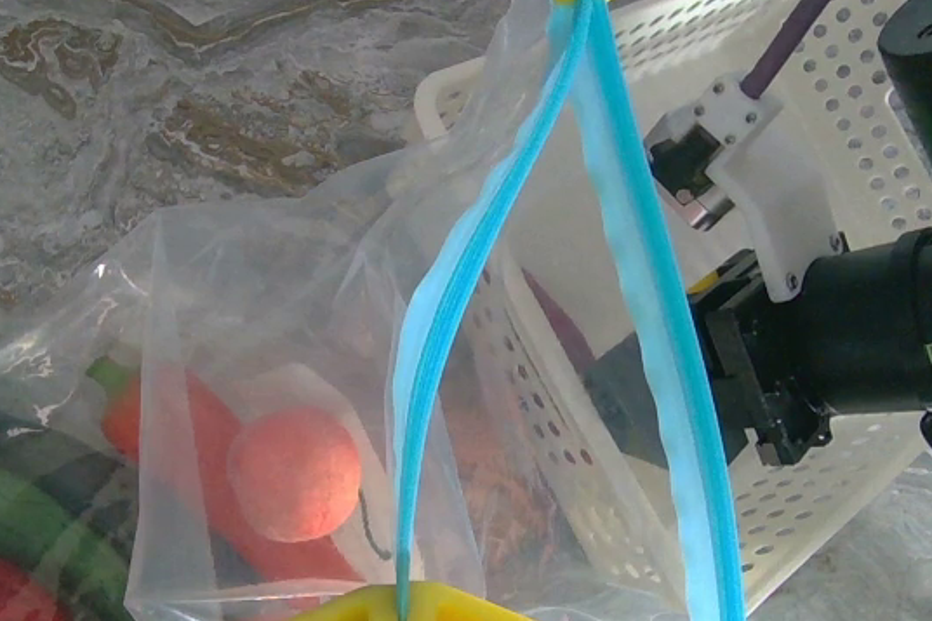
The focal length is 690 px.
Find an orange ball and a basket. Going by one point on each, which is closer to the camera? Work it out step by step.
Orange ball: at (296, 472), depth ≈ 24.2 cm
Basket: at (705, 28), depth ≈ 40.1 cm
Depths: 24.2 < 40.1
Closer: orange ball
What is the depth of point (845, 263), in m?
0.226
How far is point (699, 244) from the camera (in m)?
0.397
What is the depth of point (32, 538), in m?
0.248
